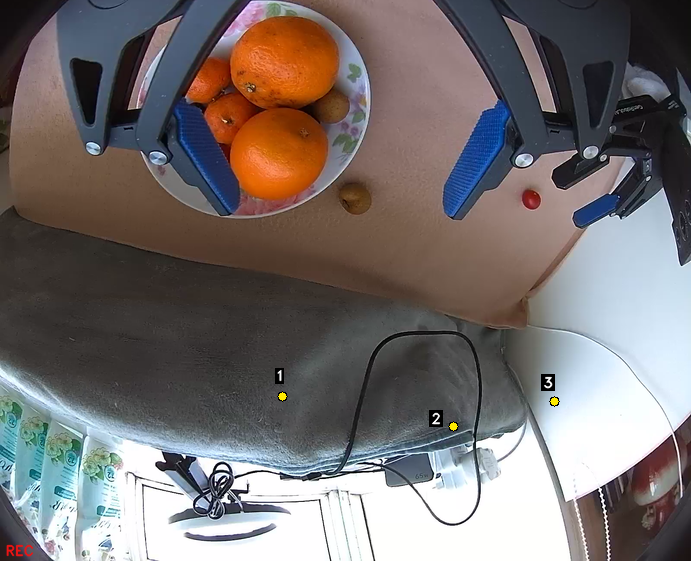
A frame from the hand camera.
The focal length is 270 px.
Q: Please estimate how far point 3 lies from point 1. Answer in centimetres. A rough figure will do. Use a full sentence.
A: Going straight from point 3 to point 1 covers 43cm.
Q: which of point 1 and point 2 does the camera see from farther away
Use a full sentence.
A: Between point 1 and point 2, the one lying at greater depth is point 2.
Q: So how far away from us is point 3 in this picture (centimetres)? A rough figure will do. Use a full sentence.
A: Point 3 has a depth from the camera of 31cm.
